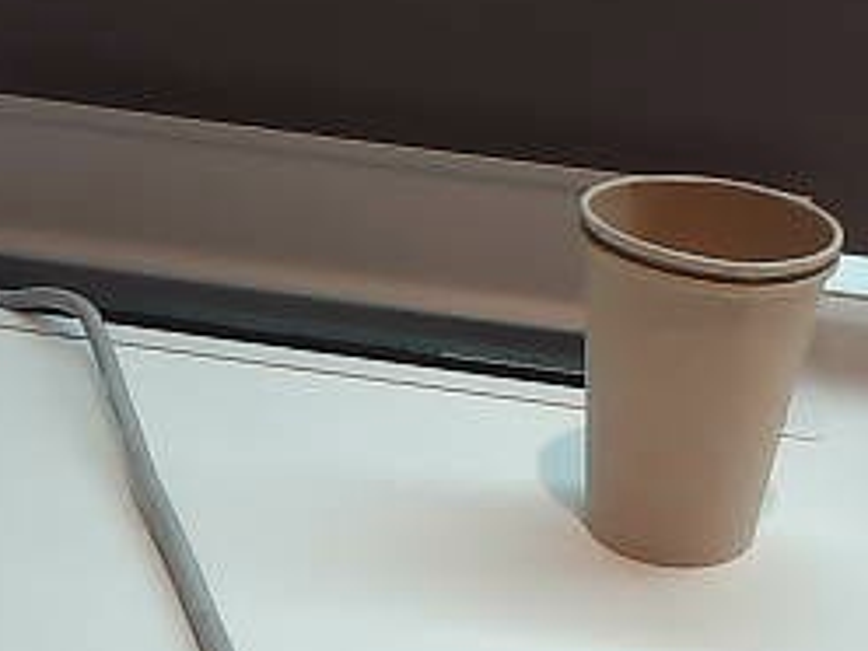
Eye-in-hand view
What length does the cup seen at (701, 271) have? Report lengths in cm. Reply in plain English.
=> 11.4 cm end to end.
How far into the scene is the cup seen at (701, 271), counting from the camera? Report lengths in cm. Reply in plain English.
=> That's 41.7 cm.
Find the true width of the cup seen at (701, 271). Report lengths in cm. Reply in plain English.
=> About 5.9 cm across.
